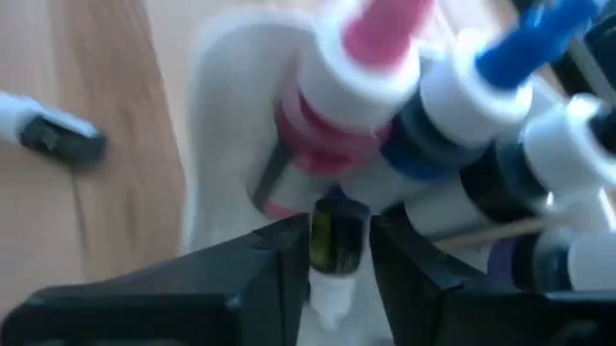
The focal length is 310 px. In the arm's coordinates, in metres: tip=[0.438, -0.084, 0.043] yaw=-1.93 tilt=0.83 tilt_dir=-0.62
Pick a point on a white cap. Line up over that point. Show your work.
White cap: pixel (332, 288)
Spot straight below the gripper: (343, 226)
Gap right in the picture ≈ 0.002 m
Gap up in the picture ≈ -0.020 m
Picture right, in the arm's axes = (cos(yaw), sin(yaw)) = (cos(-1.93), sin(-1.93)) = (-0.352, -0.936)
Picture up, in the arm's axes = (-sin(yaw), cos(yaw)) = (0.936, -0.352)
Move = gap right × picture right + gap up × picture up = 0.002 × (-0.352, -0.936) + (-0.020) × (0.936, -0.352) = (-0.019, 0.005) m
Goal = tip + move = (0.438, -0.084) + (-0.019, 0.005) = (0.419, -0.079) m
Distance to move = √((-0.019)² + 0.005²) = 0.01965 m
Lined up before moving (within 0.02 m)? 0.01965 < 0.02, so yes
